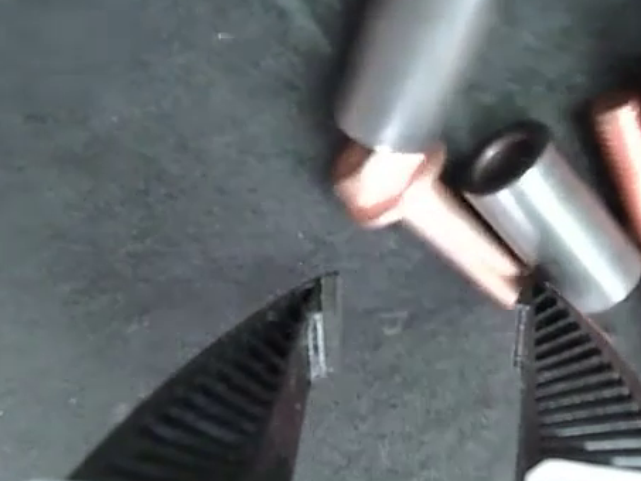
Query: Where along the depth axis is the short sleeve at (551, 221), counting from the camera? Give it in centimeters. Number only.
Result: 11.5
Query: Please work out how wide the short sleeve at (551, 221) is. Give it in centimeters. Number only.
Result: 1.9
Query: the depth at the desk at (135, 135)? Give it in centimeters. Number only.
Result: 11.8
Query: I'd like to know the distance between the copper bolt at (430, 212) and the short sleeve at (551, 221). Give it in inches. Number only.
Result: 0.8
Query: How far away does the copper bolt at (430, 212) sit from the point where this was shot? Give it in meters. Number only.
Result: 0.118
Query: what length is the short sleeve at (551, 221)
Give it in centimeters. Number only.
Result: 4.1
